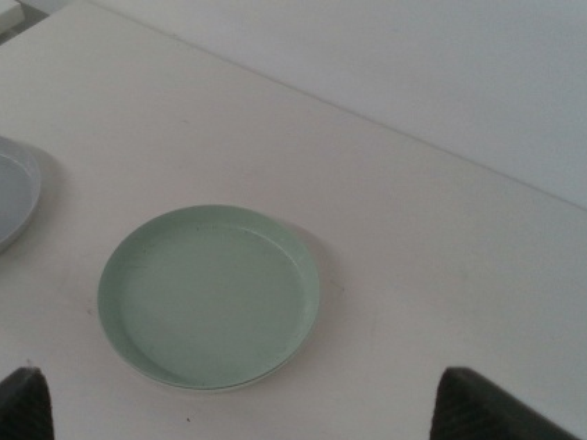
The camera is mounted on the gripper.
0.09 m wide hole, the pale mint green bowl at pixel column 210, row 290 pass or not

no

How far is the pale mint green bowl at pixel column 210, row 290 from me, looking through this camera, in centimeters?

54.6

